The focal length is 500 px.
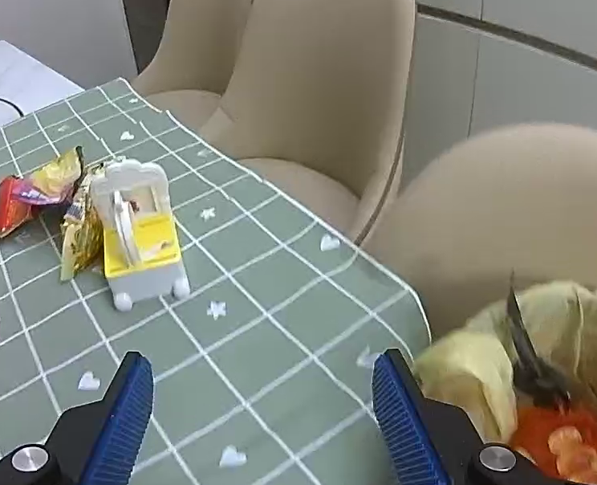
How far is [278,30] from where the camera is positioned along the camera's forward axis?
929mm

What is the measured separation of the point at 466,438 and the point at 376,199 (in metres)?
0.762

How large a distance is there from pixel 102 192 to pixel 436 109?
0.838 meters

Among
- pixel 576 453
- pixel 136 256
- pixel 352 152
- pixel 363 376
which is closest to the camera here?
pixel 576 453

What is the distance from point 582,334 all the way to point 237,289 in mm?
237

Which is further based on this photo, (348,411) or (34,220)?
(34,220)

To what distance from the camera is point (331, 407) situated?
0.878 ft

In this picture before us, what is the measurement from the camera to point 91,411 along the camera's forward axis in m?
0.087

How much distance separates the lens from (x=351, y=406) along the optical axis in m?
0.267

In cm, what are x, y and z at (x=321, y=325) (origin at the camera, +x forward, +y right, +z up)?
(31.4, 1.5, -5.3)

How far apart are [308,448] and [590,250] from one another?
0.209m

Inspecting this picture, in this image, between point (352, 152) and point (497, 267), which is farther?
point (352, 152)

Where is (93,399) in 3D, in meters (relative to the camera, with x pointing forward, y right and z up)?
(0.277, -0.125, -0.098)

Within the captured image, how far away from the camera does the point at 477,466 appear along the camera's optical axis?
0.239 ft

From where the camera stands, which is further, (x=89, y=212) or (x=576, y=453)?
(x=89, y=212)

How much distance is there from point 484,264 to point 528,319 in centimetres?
5.8

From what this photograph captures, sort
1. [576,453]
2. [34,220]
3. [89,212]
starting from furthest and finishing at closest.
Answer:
[34,220] > [89,212] > [576,453]

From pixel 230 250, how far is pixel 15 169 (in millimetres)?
306

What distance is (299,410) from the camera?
267mm

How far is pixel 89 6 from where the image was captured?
184.1 centimetres

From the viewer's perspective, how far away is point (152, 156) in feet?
1.607

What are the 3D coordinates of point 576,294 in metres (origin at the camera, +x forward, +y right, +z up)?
(0.273, 0.173, -0.032)

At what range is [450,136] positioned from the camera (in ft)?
3.323
